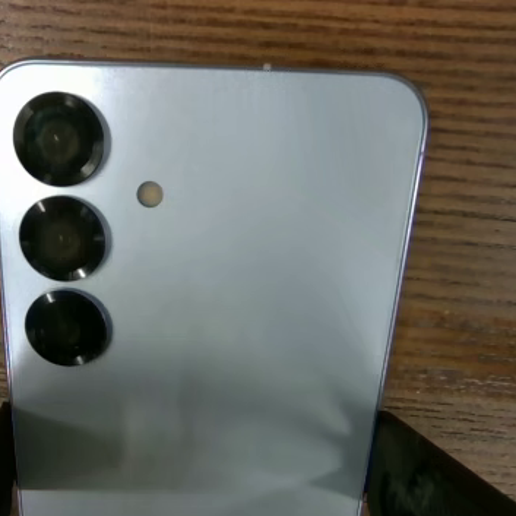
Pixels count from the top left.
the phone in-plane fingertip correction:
Right by 0.4 cm; up by 3.7 cm
